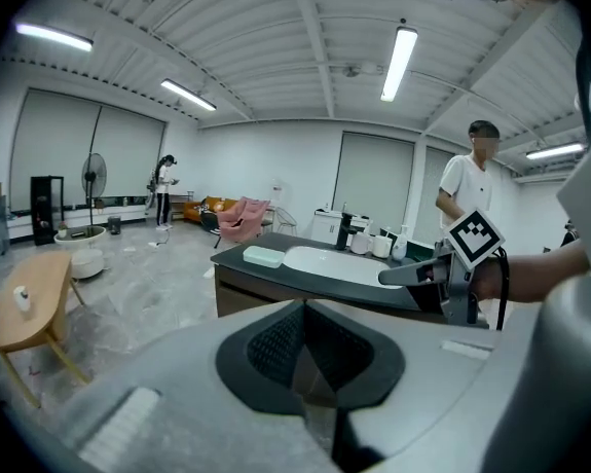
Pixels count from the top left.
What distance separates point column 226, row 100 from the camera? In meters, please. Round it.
approx. 2.22 m
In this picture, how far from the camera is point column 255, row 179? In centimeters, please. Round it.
approx. 343 cm
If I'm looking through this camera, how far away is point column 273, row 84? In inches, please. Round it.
approx. 78 in
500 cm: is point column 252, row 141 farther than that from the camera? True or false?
false
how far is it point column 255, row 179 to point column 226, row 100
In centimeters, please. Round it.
approx. 180 cm
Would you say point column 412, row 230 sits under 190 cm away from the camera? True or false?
false
